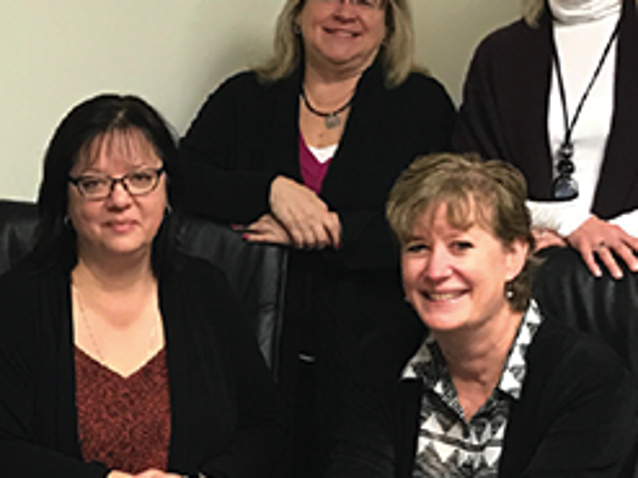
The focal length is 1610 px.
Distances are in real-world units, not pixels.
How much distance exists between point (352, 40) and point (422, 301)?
1.31 m

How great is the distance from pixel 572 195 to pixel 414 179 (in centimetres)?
89

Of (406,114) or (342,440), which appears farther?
(406,114)

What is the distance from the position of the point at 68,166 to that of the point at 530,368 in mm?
942

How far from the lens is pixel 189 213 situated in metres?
3.48

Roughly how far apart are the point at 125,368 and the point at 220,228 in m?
0.53

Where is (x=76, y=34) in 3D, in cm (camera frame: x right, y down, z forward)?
(-59, -49, 389)

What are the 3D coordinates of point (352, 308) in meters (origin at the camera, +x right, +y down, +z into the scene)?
(0.07, 0.15, 3.43)

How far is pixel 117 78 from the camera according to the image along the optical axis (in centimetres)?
399

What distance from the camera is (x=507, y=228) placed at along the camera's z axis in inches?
97.4

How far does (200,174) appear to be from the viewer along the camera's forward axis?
3525 millimetres

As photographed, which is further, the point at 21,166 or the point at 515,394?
the point at 21,166

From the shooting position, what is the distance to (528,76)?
3403 mm

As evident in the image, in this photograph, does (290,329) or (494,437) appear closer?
(494,437)

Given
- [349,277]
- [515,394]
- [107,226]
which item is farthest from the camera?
[349,277]

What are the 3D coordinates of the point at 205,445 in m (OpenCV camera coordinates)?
(-0.21, 0.38, 2.94)

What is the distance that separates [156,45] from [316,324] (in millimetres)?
987

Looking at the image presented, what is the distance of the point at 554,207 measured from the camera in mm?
3250

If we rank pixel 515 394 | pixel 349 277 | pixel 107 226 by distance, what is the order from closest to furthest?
pixel 515 394
pixel 107 226
pixel 349 277

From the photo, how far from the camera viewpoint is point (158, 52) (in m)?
4.07

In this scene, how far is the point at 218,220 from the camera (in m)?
3.50

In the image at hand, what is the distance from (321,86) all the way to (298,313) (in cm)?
55

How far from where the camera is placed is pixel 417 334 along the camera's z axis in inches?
102
